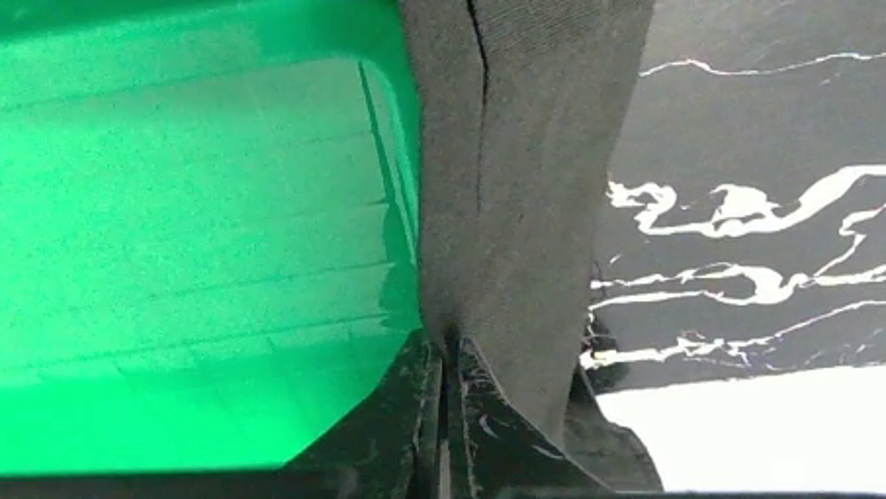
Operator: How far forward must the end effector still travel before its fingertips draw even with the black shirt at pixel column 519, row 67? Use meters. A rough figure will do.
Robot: About 0.03 meters
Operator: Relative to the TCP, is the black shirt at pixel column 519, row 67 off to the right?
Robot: Yes
